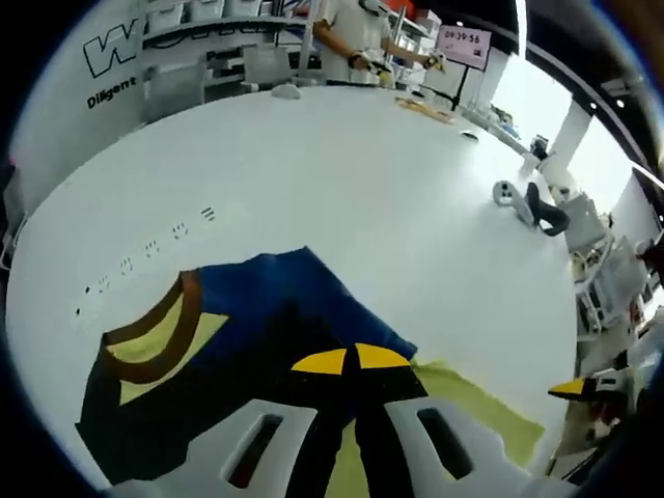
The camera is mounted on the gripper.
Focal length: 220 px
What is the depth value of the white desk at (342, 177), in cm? Close to 32.0 cm.
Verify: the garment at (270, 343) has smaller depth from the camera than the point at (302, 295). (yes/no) yes
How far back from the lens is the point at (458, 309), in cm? Its depth is about 20.8 cm.
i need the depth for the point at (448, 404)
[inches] 2.0 in, roughly.
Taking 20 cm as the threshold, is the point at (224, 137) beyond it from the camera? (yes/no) yes
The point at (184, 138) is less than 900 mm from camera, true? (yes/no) yes
